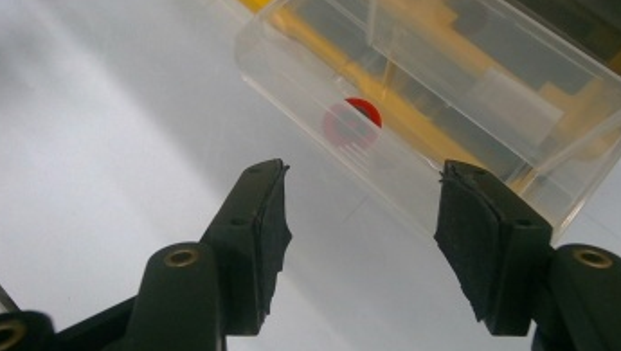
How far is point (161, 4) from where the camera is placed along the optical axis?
387 mm

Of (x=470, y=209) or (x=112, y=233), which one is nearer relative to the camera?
(x=470, y=209)

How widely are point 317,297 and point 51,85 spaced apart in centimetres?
29.9

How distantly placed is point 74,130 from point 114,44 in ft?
0.297

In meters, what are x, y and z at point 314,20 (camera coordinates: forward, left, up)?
(0.331, -0.004, 0.130)

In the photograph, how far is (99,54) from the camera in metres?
0.369

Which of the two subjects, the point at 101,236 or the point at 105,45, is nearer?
the point at 101,236

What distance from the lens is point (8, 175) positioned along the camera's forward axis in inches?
13.04

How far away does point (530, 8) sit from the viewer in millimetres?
229

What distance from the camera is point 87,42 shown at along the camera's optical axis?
14.73 inches

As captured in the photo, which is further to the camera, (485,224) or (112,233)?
(112,233)

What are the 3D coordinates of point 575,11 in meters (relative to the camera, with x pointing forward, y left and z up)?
(0.215, -0.151, 0.094)

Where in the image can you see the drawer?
(456, 81)

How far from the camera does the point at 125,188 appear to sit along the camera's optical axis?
32.5 centimetres

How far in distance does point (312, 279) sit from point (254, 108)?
15.4 cm

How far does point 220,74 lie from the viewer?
0.358 meters

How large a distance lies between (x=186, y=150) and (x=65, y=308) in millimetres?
147

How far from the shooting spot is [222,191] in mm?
321
